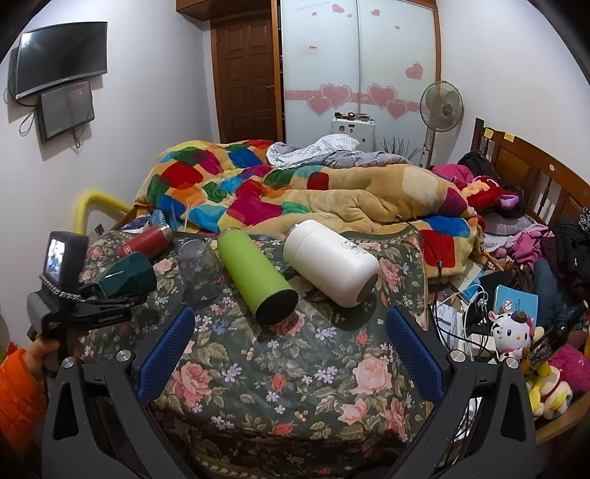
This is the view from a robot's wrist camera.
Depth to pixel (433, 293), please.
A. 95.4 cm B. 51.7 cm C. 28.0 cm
B. 51.7 cm
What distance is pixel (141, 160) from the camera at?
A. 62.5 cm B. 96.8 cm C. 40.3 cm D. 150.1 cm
D. 150.1 cm
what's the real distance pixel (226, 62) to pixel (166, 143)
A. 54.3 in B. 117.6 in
A. 54.3 in
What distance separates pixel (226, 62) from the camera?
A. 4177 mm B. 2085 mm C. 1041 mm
B. 2085 mm
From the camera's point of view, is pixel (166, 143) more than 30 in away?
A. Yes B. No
A. Yes
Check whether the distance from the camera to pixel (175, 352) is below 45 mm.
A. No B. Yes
A. No
